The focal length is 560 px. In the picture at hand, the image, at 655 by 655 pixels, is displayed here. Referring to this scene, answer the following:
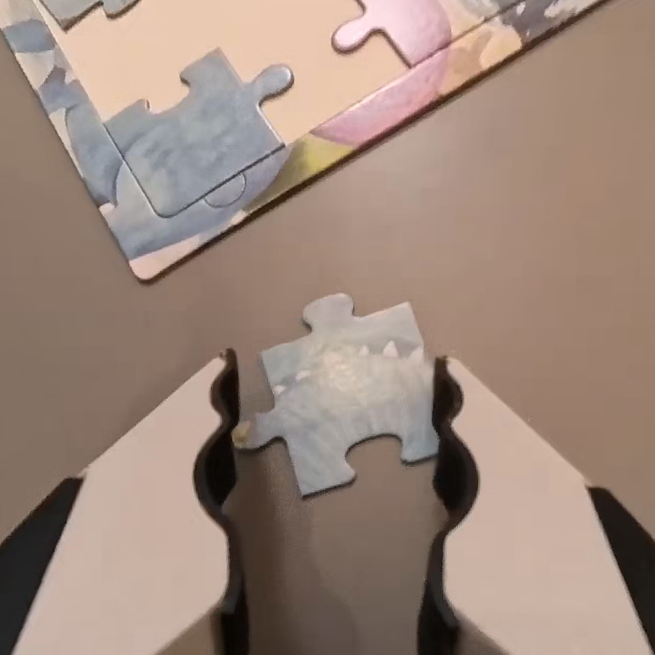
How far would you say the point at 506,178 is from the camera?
0.584ft

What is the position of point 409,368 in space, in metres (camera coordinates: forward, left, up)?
(0.162, -0.024, -0.014)

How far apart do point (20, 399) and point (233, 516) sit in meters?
0.080

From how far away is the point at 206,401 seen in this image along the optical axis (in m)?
0.111

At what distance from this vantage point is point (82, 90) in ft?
0.698

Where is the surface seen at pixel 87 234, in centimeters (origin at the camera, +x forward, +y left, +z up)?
(19.4, 8.0, 2.9)

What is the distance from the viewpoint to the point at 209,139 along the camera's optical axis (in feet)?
0.649

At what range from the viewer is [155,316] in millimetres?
181

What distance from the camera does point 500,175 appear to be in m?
0.179

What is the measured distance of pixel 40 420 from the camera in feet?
0.571

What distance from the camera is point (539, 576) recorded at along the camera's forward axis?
0.070 meters

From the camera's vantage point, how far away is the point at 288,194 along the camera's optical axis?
0.188m

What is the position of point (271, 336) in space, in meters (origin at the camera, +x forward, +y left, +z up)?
(0.173, 0.017, -0.004)
